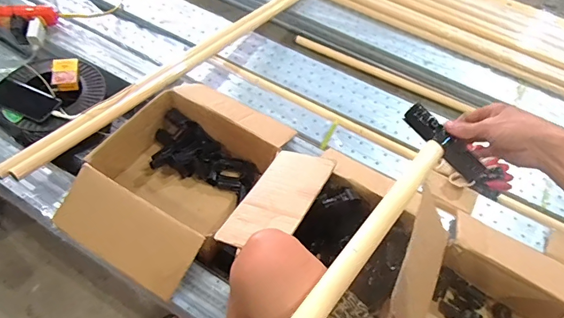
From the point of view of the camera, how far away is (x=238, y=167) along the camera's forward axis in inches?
38.70

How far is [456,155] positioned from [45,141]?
78.3 cm

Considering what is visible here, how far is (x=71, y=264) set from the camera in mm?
904

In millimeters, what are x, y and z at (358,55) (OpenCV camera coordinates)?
(263, -354, 1424)

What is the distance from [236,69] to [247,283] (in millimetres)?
885

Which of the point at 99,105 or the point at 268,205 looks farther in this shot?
the point at 99,105

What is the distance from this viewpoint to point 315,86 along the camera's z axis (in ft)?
4.069

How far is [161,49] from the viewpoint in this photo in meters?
1.244

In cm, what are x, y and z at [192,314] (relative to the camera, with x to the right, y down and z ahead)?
(-16.4, 28.6, 73.6)

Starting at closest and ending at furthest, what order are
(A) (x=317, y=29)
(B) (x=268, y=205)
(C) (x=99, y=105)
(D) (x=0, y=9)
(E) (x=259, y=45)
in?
1. (B) (x=268, y=205)
2. (C) (x=99, y=105)
3. (D) (x=0, y=9)
4. (E) (x=259, y=45)
5. (A) (x=317, y=29)

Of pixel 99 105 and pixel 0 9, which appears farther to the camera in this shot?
pixel 0 9

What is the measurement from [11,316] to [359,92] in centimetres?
104.5

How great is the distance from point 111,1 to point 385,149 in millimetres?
1002

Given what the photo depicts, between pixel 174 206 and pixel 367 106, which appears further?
pixel 367 106

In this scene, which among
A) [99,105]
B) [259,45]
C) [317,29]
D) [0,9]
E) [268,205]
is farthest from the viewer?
[317,29]

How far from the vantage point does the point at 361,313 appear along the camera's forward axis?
44.2 centimetres

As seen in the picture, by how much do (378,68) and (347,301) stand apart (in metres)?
1.116

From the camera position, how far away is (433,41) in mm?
1427

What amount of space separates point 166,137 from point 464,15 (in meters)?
1.114

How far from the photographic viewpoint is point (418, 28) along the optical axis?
1443mm

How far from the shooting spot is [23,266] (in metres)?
0.882

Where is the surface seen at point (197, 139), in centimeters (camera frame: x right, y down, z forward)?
(-20.3, -4.5, 97.0)

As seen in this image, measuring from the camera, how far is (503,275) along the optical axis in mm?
847
